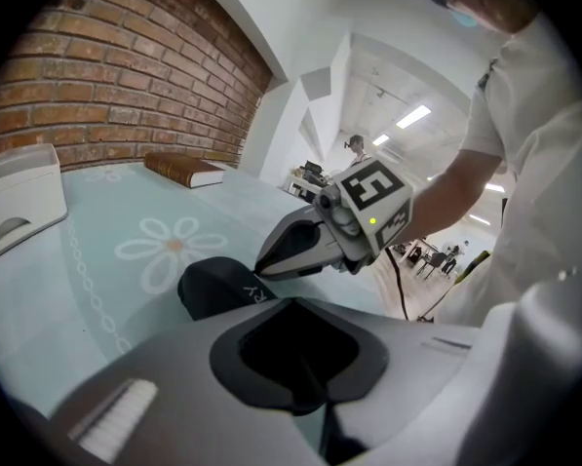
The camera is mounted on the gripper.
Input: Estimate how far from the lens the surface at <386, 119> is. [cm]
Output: It's about 277.0 cm away.
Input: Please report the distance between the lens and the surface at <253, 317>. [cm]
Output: Roughly 7.6 cm.
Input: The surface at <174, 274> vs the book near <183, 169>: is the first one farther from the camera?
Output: no
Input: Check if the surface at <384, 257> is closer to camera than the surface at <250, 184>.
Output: no
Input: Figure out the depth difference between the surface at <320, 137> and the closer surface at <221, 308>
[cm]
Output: by 222.0 cm
